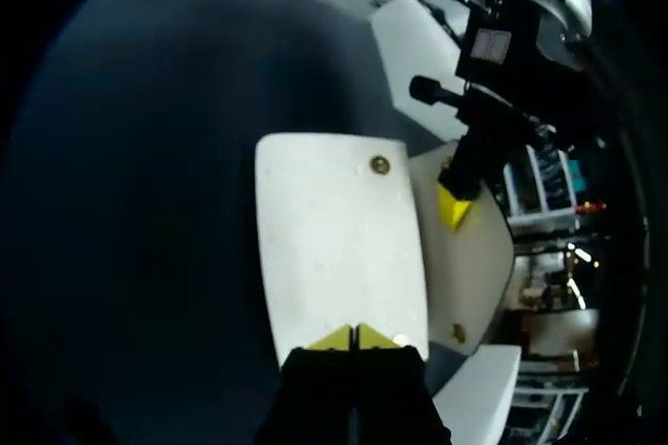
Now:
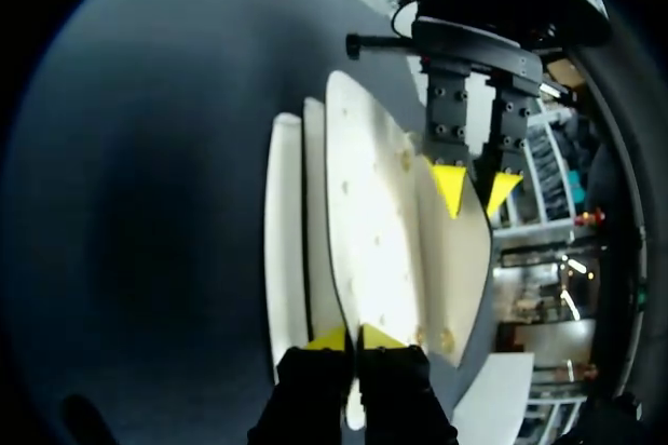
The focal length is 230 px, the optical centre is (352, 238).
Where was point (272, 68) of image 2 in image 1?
[239, 113]
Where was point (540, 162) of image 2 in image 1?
[540, 152]
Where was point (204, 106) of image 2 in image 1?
[187, 161]
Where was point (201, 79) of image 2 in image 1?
[181, 136]
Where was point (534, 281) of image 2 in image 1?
[540, 269]
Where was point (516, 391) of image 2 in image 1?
[502, 382]
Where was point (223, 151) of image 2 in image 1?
[205, 197]
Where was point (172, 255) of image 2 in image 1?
[177, 275]
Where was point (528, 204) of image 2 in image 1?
[529, 193]
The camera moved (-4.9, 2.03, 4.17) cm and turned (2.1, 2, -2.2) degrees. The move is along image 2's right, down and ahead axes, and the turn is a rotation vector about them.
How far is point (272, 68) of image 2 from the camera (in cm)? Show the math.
Match in image 1: (239, 113)
Lens distortion: too large to triangulate
Depth by eye ≈ 15.0 cm
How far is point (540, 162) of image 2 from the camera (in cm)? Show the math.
Match in image 1: (540, 152)
Lens distortion: too large to triangulate
Depth by eye ≈ 176.4 cm
